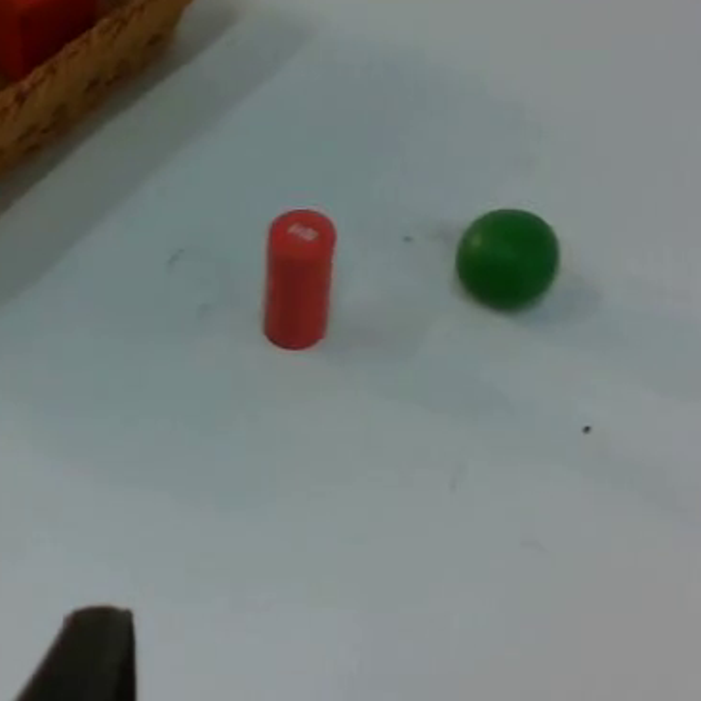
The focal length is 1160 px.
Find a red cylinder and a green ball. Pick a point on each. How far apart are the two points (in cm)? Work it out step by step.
Red cylinder: pixel (301, 235), depth ≈ 47.2 cm
Green ball: pixel (509, 254), depth ≈ 49.5 cm
Offset across the image ≈ 9.1 cm
Depth offset = 49.5 − 47.2 = 2.3 cm
Total distance = √(offset across the image² + depth offset²) = √(9.1² + 2.3²) = 9.4 cm
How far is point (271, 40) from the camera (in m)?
0.663
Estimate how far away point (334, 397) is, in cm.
49.3
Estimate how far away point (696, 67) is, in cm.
63.2
